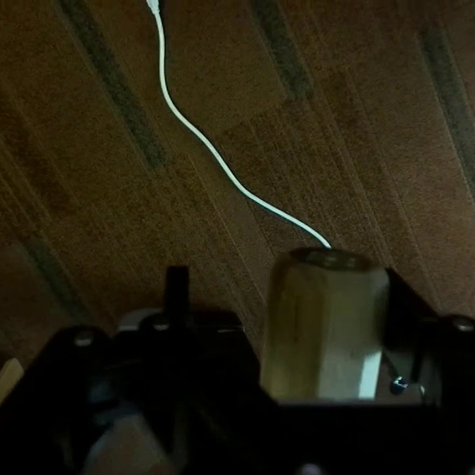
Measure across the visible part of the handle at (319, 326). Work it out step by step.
Real span ≈ 3.5 cm
Edges: (266, 320), (382, 333)
Apparent span = √((382 - 266)² + (333 - 320)²) = 117 px
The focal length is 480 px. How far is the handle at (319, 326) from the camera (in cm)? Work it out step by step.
Depth = focal length · real span / apparent span = 480 · 3.5 / 117 = 14.4 cm
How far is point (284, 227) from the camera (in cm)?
103.7
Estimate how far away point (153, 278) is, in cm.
102.7
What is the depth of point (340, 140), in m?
1.01
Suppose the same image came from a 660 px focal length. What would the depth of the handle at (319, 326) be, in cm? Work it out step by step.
Depth = focal length · real span / apparent span = 660 · 3.5 / 117 = 19.7 cm
